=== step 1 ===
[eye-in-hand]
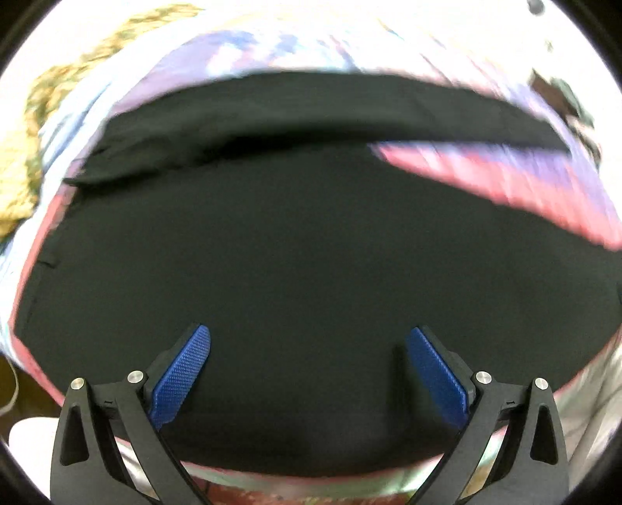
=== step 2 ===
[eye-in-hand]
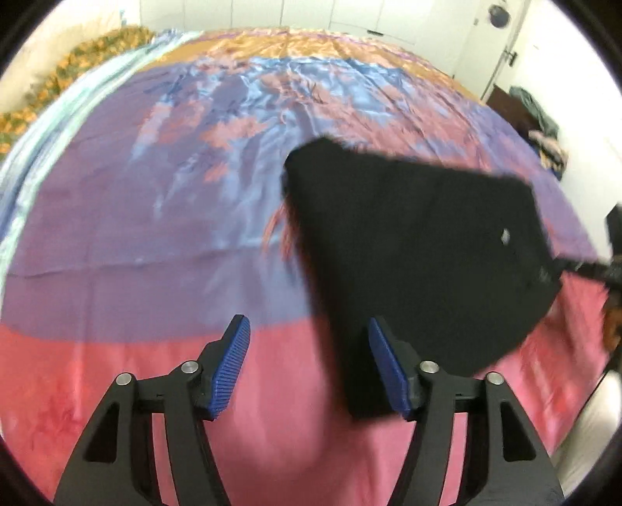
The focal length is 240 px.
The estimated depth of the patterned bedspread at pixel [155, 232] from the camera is 7.8 in.
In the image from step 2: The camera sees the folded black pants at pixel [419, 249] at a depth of 6.9 in.
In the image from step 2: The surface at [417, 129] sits 13.4 in from the camera.
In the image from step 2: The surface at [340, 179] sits 8.5 in from the camera.
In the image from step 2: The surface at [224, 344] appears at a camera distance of 3.5 in.
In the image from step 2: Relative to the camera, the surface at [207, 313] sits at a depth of 6.8 in.
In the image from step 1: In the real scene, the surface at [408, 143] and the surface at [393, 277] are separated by 6.4 in, point to point.
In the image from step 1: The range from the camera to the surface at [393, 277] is 5.4 in.
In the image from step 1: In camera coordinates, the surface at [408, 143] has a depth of 8.4 in.
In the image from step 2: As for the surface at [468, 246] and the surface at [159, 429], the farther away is the surface at [468, 246].
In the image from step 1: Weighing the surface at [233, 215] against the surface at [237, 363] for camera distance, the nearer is the surface at [237, 363].
